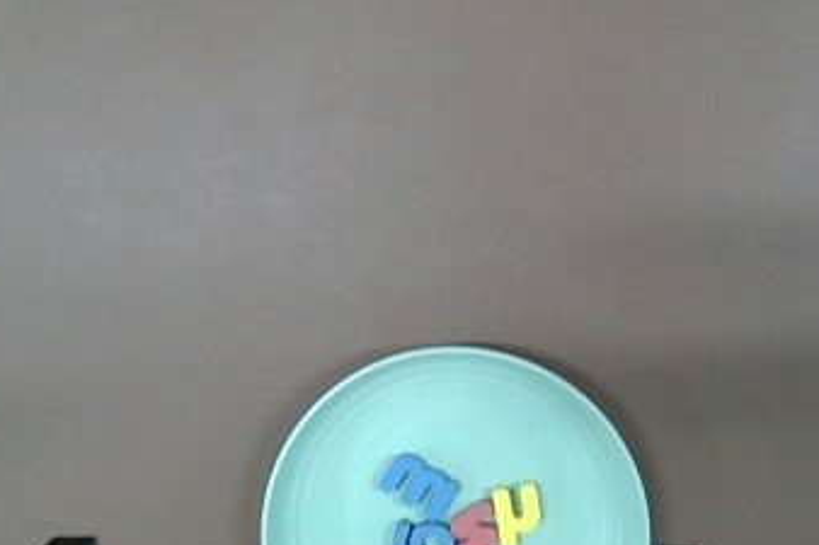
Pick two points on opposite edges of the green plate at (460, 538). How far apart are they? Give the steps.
Actual size ≈ 19.9 cm
Edges: (262, 538), (650, 538)
Size in pixels = 650 - 262 = 388 px
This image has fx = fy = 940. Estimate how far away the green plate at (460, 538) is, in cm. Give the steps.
Distance = focal length * actual size / size in pixels = 940 * 19.9 / 388 = 48.2 cm
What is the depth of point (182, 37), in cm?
50.5
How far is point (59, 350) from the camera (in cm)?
51.2
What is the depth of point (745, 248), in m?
0.495
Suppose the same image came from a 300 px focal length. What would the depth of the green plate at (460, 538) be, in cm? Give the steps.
Distance = focal length * actual size / size in pixels = 300 * 19.9 / 388 = 15.4 cm
